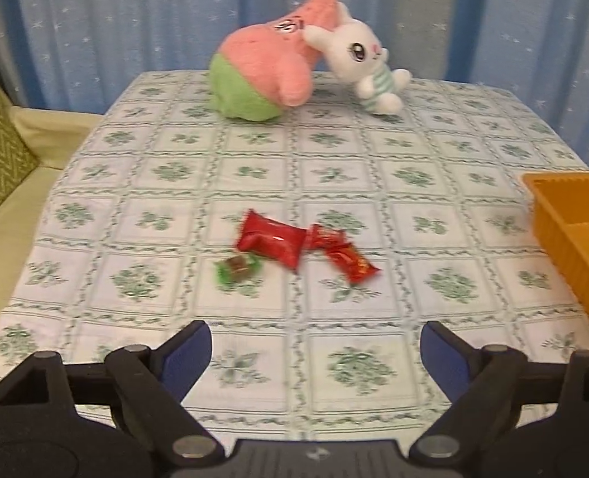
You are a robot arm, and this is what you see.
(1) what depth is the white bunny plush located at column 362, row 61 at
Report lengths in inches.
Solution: 22.6
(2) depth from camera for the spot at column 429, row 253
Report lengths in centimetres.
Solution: 42.0
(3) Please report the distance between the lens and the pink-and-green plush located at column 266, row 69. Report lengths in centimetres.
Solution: 53.5
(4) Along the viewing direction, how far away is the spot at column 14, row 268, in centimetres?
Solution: 81.3
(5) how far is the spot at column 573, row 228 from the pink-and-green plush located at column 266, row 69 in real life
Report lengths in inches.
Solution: 18.3
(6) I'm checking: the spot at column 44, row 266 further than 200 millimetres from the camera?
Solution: Yes
